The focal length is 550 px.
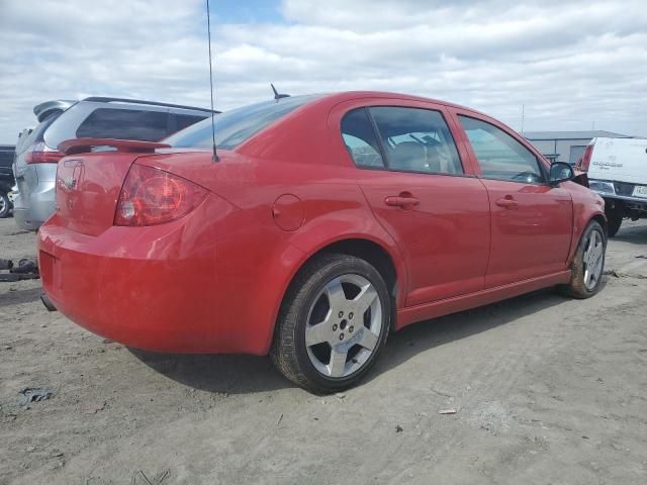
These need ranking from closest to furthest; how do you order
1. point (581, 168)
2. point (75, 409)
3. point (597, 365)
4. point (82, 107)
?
1. point (75, 409)
2. point (597, 365)
3. point (82, 107)
4. point (581, 168)

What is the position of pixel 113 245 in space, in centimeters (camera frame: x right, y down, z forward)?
(-92, 1, 243)

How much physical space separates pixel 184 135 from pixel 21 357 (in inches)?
66.8

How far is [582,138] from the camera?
36500mm

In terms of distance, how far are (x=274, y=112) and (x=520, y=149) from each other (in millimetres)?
2132

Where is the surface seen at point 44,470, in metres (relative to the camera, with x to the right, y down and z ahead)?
(-1.11, 0.91, 2.21)

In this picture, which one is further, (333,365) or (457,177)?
(457,177)

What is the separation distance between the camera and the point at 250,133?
2.91 meters

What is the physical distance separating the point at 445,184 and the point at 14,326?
320cm

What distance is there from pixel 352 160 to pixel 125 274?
4.41 feet

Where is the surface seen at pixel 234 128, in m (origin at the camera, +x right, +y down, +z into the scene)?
(-0.51, -0.65, 3.16)

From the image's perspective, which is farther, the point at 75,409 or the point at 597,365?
the point at 597,365

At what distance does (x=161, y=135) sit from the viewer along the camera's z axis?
6.98 metres

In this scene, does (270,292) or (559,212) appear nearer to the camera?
(270,292)

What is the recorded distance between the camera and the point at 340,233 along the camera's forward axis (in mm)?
2787

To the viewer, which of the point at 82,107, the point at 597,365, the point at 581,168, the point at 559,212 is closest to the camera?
the point at 597,365

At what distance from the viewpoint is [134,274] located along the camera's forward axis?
7.72ft

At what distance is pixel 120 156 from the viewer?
260 cm

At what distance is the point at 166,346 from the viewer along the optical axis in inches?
98.4

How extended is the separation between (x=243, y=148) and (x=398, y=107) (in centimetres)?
121

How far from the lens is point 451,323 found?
4.13 meters

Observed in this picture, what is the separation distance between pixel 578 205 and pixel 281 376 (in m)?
2.98

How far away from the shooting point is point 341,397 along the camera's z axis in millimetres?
2889
